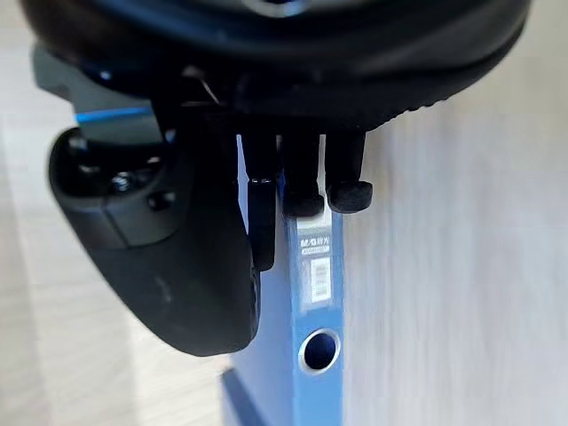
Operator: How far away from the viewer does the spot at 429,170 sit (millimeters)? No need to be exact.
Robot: 115 mm
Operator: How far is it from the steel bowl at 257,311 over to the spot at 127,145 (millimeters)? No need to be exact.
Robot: I can't answer that: there isn't a steel bowl in the photo.
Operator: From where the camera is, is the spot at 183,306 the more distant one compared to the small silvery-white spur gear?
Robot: There isn't a small silvery-white spur gear in this view.
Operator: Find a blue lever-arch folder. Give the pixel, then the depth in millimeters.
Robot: 316,266, 132 mm
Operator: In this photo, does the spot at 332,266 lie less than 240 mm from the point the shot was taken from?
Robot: yes
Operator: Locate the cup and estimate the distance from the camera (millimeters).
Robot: The camera can't see the cup from here.
